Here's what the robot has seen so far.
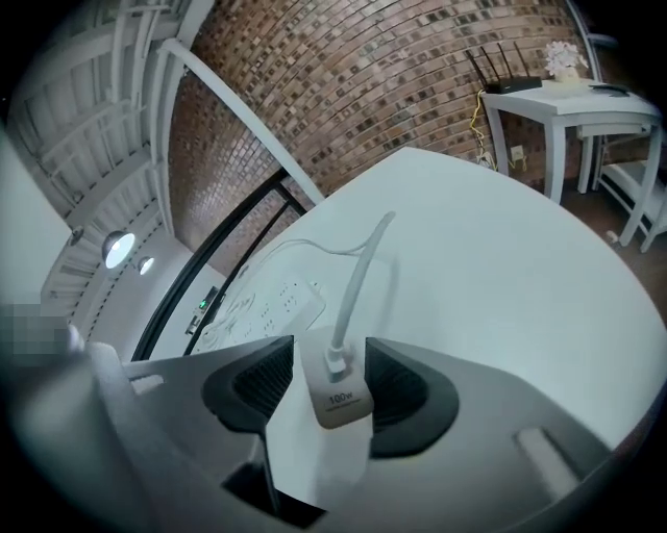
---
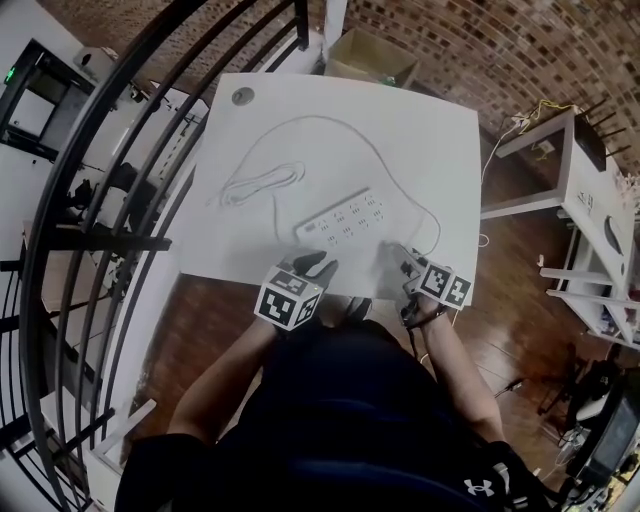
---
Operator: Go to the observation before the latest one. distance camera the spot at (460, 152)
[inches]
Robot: Approximately 25.0 inches.
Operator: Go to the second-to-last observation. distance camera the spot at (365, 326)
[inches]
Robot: Approximately 5.3 inches.
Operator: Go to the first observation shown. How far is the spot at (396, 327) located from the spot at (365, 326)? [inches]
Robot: Approximately 1.2 inches.
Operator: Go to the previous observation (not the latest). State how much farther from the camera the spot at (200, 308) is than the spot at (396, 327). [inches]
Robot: Approximately 142.8 inches.
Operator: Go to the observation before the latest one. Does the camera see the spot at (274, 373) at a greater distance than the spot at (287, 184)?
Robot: No.
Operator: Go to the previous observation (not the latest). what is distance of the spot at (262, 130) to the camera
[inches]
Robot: Approximately 30.6 inches.
